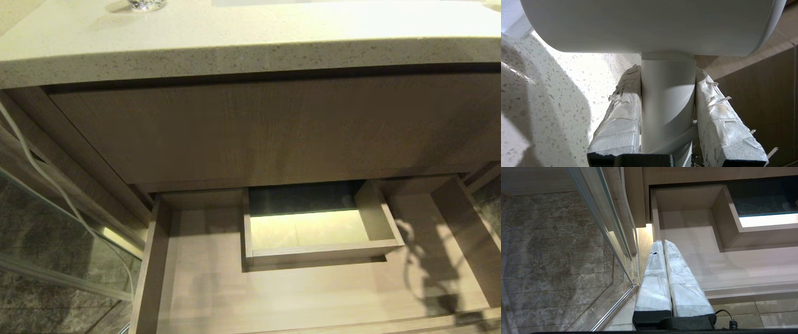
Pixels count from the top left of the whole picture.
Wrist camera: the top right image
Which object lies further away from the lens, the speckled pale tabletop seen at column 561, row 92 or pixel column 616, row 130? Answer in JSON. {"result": "speckled pale tabletop seen at column 561, row 92"}
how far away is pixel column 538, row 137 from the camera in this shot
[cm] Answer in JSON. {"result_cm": 12.9}
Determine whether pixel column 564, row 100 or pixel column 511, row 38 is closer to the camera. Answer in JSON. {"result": "pixel column 511, row 38"}
